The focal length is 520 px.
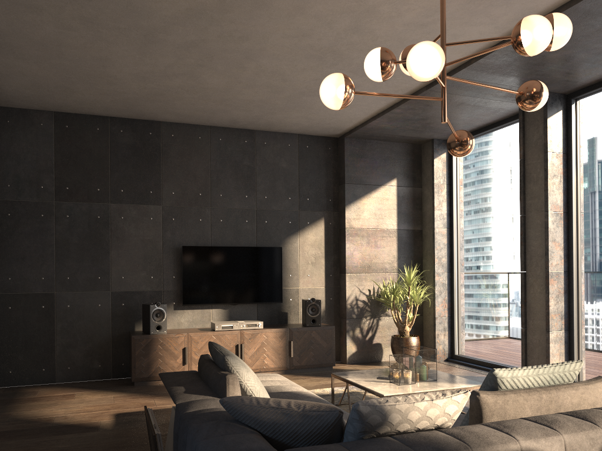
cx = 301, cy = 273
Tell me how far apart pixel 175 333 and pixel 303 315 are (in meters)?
1.61

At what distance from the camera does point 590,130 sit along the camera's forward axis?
200 inches

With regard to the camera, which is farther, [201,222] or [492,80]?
[201,222]

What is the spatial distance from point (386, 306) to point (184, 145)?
3362 mm

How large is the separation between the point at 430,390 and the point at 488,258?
121 inches

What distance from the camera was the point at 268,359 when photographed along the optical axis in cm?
615

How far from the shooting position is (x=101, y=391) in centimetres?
540

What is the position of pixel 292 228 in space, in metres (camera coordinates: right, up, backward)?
(-0.11, 0.59, -6.82)

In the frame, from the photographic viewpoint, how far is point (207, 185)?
643cm

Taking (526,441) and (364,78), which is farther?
(364,78)

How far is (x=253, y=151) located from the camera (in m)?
6.63

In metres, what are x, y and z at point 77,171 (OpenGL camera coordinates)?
(-2.54, 1.16, -5.91)

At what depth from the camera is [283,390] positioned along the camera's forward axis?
370 cm

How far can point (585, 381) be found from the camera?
2450mm

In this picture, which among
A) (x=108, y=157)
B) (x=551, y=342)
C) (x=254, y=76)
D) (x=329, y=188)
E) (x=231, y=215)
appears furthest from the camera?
(x=329, y=188)

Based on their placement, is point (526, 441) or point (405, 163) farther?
point (405, 163)

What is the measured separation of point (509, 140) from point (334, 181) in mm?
2223

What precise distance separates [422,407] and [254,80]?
390 cm

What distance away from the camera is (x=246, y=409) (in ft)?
6.84

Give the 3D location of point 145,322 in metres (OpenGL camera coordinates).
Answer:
(-1.74, -0.56, -5.80)

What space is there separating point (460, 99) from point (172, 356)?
163 inches

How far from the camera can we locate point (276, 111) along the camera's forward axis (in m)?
5.92

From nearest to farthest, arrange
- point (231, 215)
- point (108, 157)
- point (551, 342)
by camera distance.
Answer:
point (551, 342) < point (108, 157) < point (231, 215)
